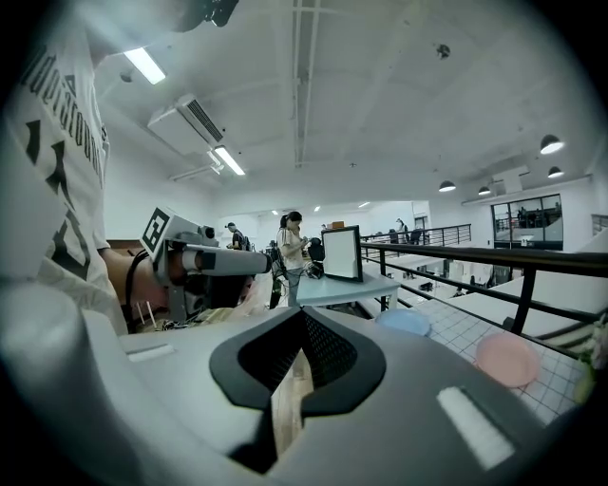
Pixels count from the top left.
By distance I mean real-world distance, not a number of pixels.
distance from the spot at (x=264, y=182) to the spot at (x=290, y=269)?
Roughly 3.36 metres.

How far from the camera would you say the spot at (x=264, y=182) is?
Roughly 4.11 metres.

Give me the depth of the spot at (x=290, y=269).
Roughly 1.65 metres.

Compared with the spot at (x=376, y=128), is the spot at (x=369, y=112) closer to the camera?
Yes.

